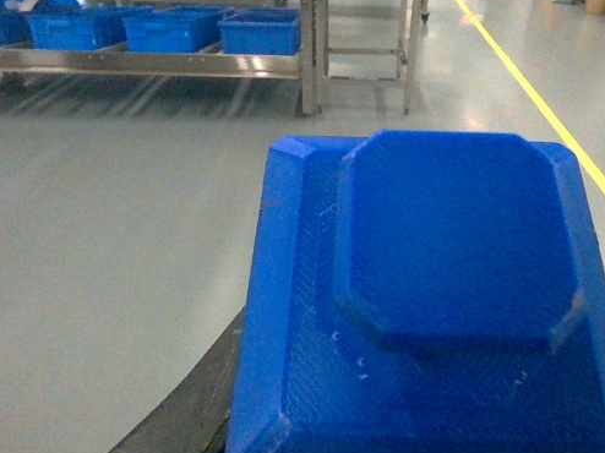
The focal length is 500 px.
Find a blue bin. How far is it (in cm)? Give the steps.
Pixel: (279, 38)
Endpoints: (221, 31), (299, 31)
Apparent span = 299 - 221 = 78 px
Real span ≈ 35.6 cm
Depth = focal length * real span / apparent span = 500 * 35.6 / 78 = 228.2 cm
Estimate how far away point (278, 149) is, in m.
0.078
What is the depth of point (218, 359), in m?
0.069
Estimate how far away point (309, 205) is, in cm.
6.8
